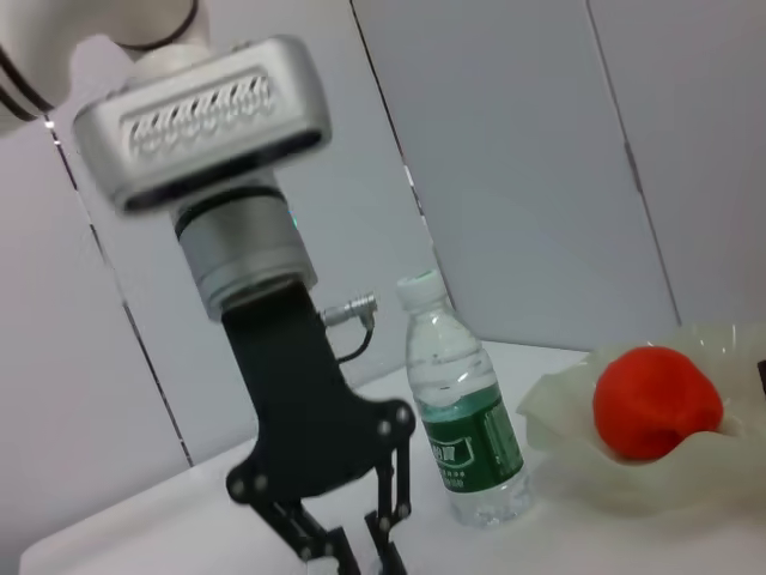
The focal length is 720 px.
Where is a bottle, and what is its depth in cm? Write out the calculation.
Position in the image: (460, 421)
Edge pixels: (419, 277), (499, 522)
Apparent size = √((499 - 419)² + (522 - 277)²) = 258 px
Real size ≈ 17.6 cm
Depth = focal length · real size / apparent size = 720 · 17.6 / 258 = 49.1 cm
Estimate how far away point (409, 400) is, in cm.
83.1
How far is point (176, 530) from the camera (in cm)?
69.1
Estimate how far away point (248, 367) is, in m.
0.360
